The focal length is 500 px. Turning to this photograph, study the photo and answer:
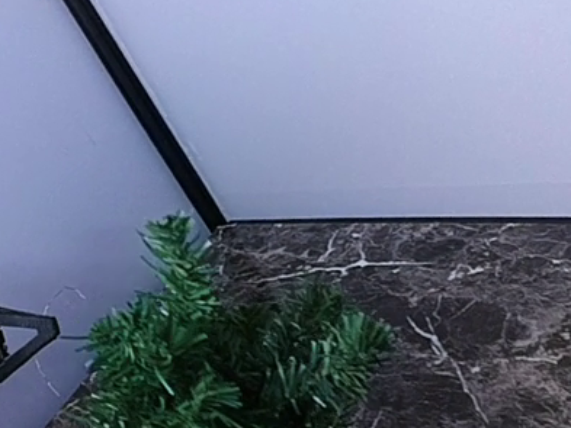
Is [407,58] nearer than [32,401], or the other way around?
[407,58]

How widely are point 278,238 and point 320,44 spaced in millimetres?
321

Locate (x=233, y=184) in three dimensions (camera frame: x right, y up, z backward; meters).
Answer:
(-0.094, 0.053, -0.898)

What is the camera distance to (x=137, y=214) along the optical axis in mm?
860

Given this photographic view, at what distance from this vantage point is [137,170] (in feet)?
2.839

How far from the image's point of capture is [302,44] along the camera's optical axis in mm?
631

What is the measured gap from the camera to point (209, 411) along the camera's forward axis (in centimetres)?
21.2

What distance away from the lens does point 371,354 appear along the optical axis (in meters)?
0.258

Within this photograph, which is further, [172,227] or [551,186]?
[551,186]

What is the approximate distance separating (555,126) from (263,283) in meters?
0.447

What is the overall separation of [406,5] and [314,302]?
0.383 metres

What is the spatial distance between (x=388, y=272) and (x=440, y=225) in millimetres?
101

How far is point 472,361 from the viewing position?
44.9 cm

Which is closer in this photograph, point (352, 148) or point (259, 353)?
point (259, 353)

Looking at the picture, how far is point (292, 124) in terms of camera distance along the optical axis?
731mm

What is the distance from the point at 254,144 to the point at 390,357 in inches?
16.82

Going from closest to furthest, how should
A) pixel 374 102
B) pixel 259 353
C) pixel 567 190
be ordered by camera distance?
pixel 259 353 → pixel 567 190 → pixel 374 102

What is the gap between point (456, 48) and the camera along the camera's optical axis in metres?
0.525

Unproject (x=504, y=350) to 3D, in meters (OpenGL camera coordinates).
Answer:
(0.216, -0.129, -0.443)

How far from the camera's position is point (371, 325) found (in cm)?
26.0

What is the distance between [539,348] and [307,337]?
271 millimetres

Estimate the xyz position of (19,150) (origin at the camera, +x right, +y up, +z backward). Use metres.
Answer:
(-0.410, 0.106, -0.695)

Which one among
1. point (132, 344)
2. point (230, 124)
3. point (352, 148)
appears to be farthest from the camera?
point (230, 124)
